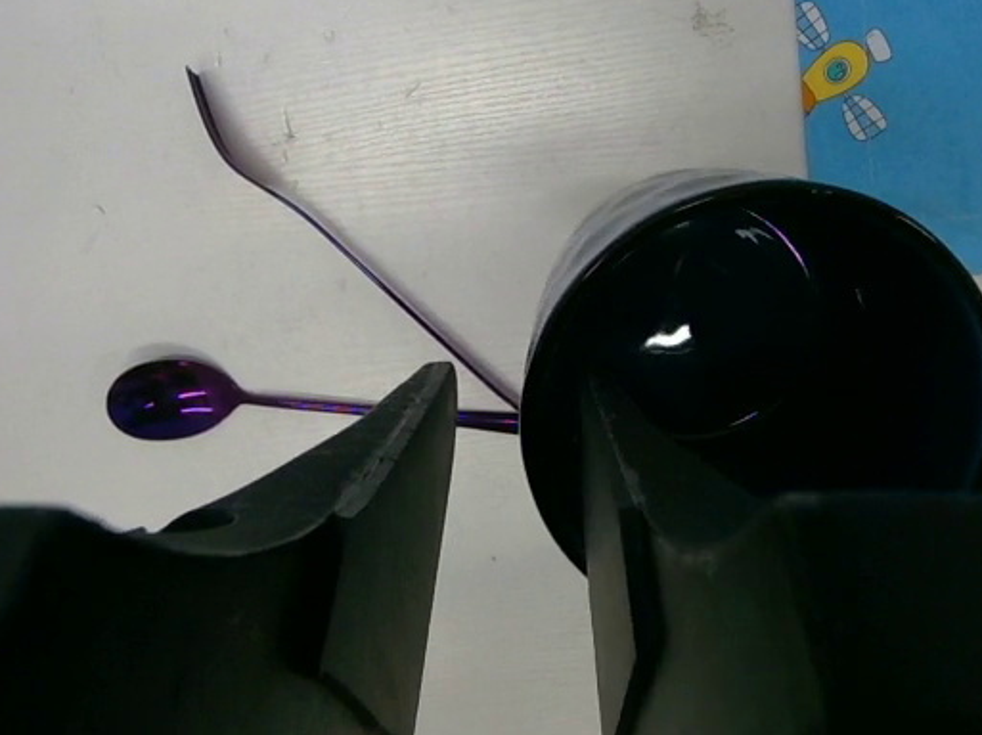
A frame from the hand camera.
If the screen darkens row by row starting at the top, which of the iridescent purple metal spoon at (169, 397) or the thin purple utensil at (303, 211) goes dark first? the thin purple utensil
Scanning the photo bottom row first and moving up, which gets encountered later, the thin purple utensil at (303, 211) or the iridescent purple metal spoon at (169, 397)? the thin purple utensil
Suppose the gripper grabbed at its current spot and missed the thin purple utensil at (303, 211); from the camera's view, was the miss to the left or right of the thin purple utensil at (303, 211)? right
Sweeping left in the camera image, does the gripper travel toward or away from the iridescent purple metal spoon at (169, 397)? toward
